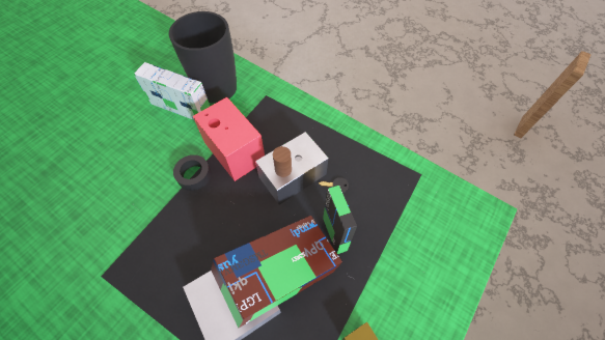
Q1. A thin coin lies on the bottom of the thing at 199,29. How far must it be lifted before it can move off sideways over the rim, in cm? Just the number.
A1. 12.4

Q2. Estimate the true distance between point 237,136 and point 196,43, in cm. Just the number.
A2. 20.3

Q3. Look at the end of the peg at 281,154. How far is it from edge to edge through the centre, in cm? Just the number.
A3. 2.4

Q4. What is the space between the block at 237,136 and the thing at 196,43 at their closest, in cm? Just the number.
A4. 5.0

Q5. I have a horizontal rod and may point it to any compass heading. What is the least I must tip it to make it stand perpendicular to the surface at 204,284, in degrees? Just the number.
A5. 90

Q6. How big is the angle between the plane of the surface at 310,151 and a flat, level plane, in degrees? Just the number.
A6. 0

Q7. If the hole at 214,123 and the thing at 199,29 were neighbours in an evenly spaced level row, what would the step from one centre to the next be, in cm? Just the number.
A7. 13.4

